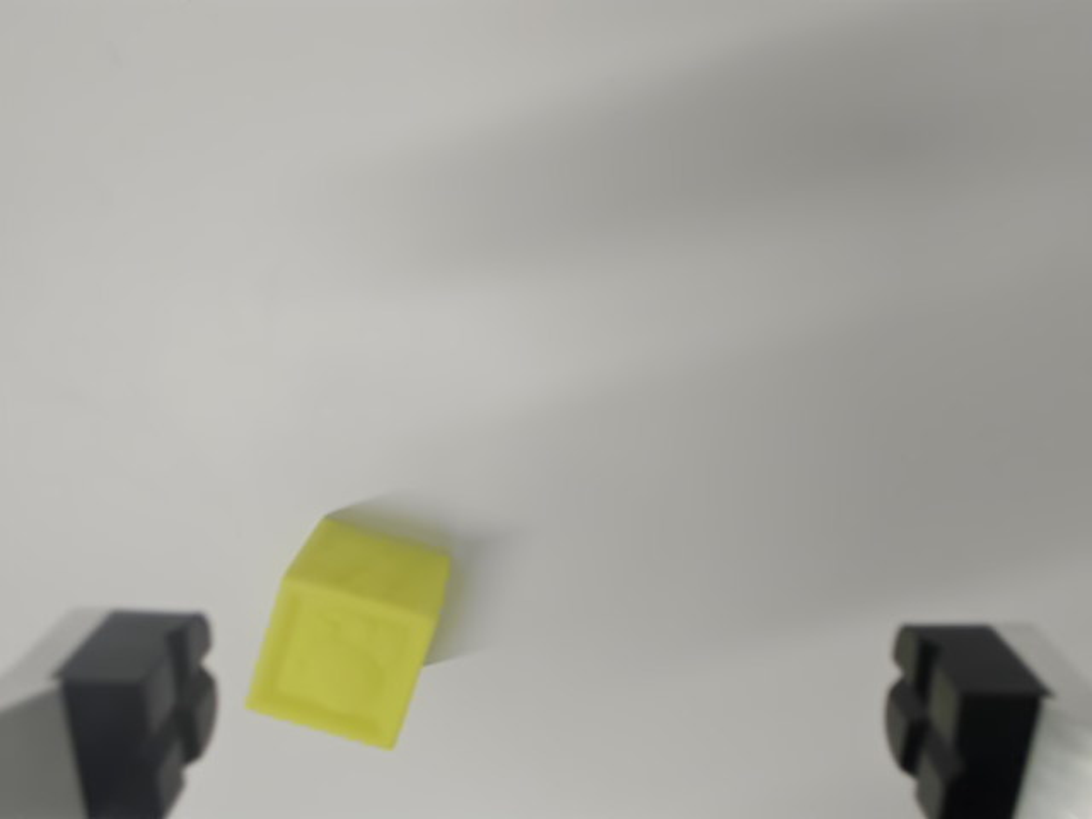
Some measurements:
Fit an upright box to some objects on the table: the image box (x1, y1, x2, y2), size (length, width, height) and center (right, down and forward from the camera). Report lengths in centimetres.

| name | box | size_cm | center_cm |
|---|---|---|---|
| yellow cube | [247, 519, 450, 749] | [5.4, 5.4, 5.7] | [-7.0, 8.0, 32.6] |

